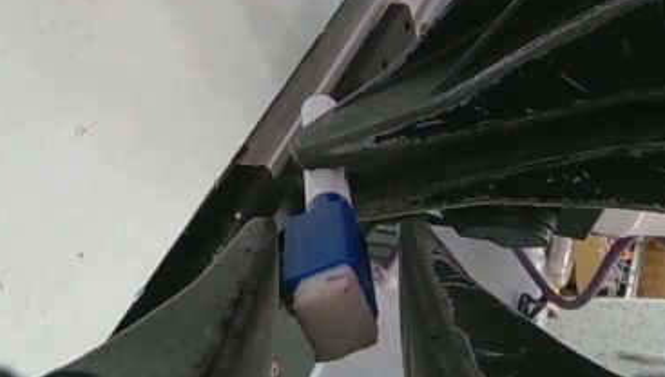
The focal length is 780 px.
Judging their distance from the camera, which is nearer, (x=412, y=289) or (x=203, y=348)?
(x=203, y=348)

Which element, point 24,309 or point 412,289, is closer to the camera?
point 412,289

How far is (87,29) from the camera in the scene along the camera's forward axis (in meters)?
0.274

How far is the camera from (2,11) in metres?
0.243

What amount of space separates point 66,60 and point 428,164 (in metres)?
0.164

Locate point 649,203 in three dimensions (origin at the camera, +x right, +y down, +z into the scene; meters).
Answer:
(0.055, 0.003, 0.135)

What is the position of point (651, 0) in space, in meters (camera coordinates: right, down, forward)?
(0.047, -0.028, 0.112)

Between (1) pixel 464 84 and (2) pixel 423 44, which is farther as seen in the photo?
(2) pixel 423 44

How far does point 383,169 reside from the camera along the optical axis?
15.7 cm

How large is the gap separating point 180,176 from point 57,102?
2.91 inches

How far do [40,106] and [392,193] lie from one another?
0.153m

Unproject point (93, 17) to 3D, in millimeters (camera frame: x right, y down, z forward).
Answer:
(-85, -61, 276)

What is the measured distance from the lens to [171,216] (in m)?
0.326

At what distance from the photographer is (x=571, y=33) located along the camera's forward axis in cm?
12.4

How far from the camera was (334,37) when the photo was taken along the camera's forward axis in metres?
0.430

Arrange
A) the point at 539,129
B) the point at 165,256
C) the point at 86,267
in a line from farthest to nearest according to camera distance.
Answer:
the point at 165,256, the point at 86,267, the point at 539,129

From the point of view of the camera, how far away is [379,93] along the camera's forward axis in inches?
6.55

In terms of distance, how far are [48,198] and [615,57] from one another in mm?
206

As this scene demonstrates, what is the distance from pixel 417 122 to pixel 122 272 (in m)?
0.192

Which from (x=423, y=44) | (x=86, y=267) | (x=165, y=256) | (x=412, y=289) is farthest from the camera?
(x=165, y=256)

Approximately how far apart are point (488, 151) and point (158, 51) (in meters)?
0.195

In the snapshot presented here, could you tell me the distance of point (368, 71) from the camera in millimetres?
445

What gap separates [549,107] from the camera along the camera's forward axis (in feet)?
0.439
